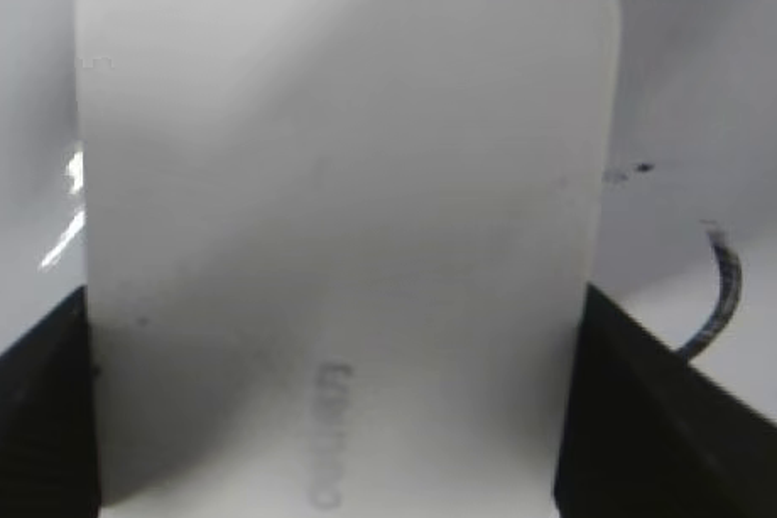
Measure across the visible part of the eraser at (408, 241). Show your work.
Physical size ≈ 6.2 cm
Endpoints: (88, 241), (593, 241)
Size in the image = 593 - 88 = 505 px
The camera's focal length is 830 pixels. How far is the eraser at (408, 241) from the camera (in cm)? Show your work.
Distance from the camera = focal length × physical size / size in the image = 830 × 6.2 / 505 = 10.2 cm
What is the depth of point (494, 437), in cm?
10.8
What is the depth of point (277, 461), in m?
0.110
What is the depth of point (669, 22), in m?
0.129
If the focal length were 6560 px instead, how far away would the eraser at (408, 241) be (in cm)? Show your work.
Distance from the camera = focal length × physical size / size in the image = 6560 × 6.2 / 505 = 80.5 cm
